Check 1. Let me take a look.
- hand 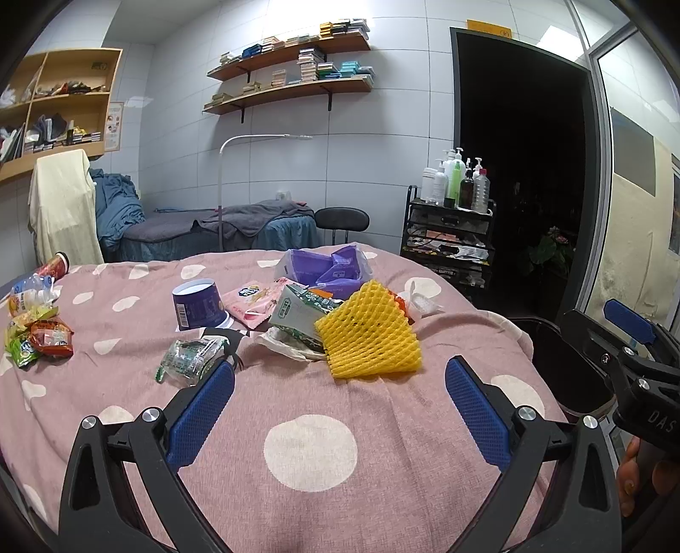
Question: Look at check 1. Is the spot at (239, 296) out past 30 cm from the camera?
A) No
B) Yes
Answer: B)

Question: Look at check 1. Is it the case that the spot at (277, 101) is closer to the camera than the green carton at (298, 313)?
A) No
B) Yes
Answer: A)

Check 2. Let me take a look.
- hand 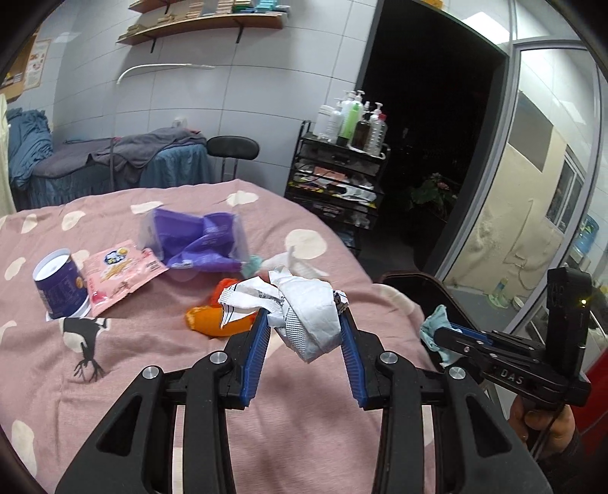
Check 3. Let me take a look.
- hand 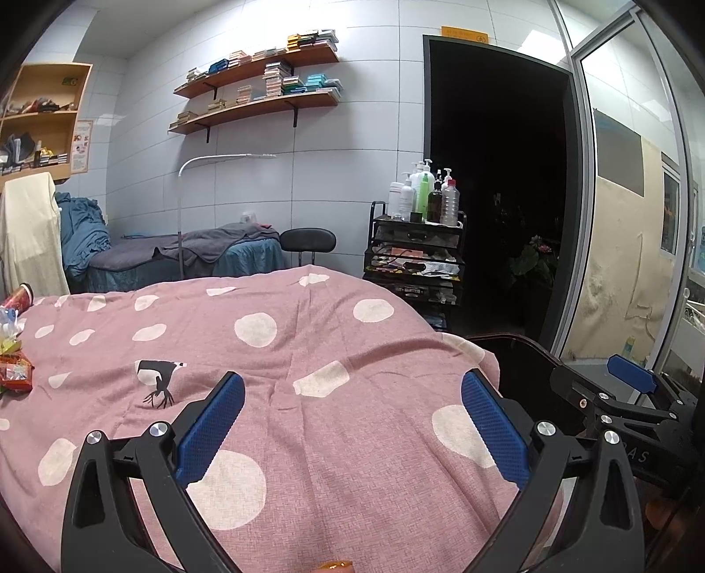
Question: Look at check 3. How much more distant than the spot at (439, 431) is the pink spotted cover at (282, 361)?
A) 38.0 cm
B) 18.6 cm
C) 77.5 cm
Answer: B)

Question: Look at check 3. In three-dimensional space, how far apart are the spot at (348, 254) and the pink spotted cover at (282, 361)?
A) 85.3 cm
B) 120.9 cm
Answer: B)

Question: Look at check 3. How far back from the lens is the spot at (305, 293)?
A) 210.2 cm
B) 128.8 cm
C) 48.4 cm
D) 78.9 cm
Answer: C)

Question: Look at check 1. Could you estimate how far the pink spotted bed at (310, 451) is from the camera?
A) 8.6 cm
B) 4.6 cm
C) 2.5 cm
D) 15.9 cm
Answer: D)

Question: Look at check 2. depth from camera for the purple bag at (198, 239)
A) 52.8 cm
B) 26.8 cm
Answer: B)

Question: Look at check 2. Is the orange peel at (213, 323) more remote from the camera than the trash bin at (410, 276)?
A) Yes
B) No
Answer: B)

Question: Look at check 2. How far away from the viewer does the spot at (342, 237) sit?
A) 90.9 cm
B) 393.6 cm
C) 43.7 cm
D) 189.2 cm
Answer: A)

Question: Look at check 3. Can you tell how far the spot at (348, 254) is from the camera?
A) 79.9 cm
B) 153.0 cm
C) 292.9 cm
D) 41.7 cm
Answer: B)

